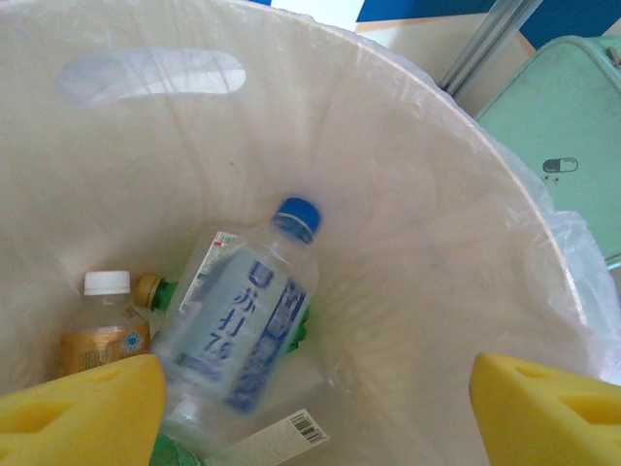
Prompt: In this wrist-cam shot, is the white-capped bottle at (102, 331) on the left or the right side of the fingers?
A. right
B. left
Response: B.

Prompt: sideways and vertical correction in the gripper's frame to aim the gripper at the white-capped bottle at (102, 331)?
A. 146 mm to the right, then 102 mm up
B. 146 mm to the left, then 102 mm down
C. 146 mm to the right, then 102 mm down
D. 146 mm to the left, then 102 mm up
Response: B.

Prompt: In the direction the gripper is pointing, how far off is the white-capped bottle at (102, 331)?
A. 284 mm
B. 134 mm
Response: B.

